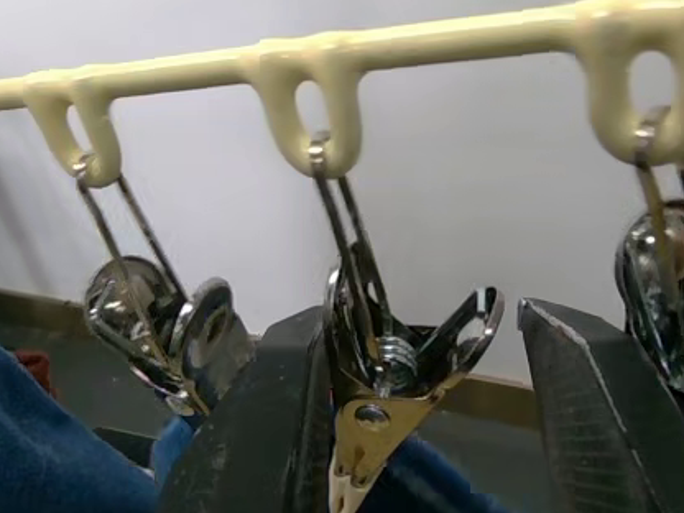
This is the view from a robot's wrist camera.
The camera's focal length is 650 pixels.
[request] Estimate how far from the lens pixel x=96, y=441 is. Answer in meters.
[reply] ~0.174 meters.
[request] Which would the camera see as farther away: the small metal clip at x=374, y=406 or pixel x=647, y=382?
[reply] The small metal clip at x=374, y=406.
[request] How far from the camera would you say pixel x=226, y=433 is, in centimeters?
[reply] ~7.0 centimeters.
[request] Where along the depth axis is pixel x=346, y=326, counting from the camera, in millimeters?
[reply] ~99 millimeters.
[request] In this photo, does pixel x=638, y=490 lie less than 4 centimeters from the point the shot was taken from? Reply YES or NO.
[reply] NO.
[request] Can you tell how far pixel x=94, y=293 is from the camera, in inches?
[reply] ~5.7 inches.
